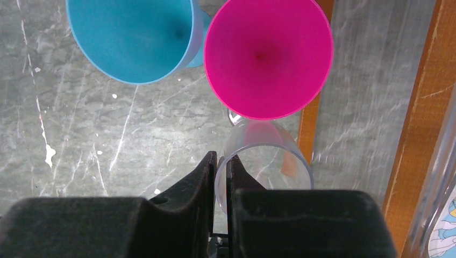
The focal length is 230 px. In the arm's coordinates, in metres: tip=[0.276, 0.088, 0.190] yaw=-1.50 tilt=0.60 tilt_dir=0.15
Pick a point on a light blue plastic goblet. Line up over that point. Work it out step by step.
Light blue plastic goblet: pixel (132, 37)
Where the gripper would land: (227, 137)
Gap right in the image ~ -0.081 m
Gap up in the image ~ 0.078 m
Image right, in the arm's axes = (cos(yaw), sin(yaw)) = (cos(-1.50), sin(-1.50)) = (0.071, -0.997)
Image up, in the arm's axes = (-sin(yaw), cos(yaw)) = (0.997, 0.071)
Move = gap right * image right + gap up * image up = -0.081 * (0.071, -0.997) + 0.078 * (0.997, 0.071) = (0.072, 0.086) m
Target = tip + move = (0.276, 0.088) + (0.072, 0.086) = (0.348, 0.174) m
Length of the move = sqrt(0.072**2 + 0.086**2) = 0.112 m
Lined up before moving (within 0.02 m)? 0.112 >= 0.02, so no
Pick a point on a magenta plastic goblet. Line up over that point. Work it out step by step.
Magenta plastic goblet: pixel (266, 56)
Where the gripper would land: (227, 137)
Gap right in the image ~ 0.032 m
Gap up in the image ~ 0.063 m
Image right, in the arm's axes = (cos(yaw), sin(yaw)) = (cos(-1.50), sin(-1.50)) = (0.071, -0.997)
Image up, in the arm's axes = (-sin(yaw), cos(yaw)) = (0.997, 0.071)
Move = gap right * image right + gap up * image up = 0.032 * (0.071, -0.997) + 0.063 * (0.997, 0.071) = (0.065, -0.027) m
Target = tip + move = (0.276, 0.088) + (0.065, -0.027) = (0.341, 0.061) m
Length of the move = sqrt(0.065**2 + (-0.027)**2) = 0.070 m
Lined up before moving (within 0.02 m)? 0.070 >= 0.02, so no
